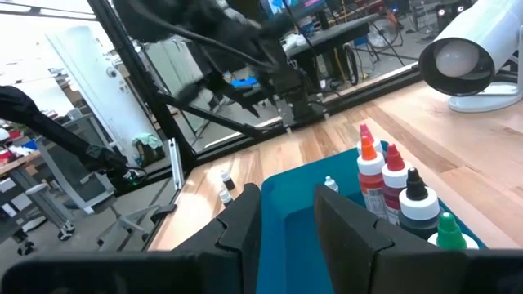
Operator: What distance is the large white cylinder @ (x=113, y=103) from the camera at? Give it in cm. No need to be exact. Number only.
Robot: 387
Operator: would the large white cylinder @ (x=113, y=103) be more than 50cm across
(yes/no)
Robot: Yes
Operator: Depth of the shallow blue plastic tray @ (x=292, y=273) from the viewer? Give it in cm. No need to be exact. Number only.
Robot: 32
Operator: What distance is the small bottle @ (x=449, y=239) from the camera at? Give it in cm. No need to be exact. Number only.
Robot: 16
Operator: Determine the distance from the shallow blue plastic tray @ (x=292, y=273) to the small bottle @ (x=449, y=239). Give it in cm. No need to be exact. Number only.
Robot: 20
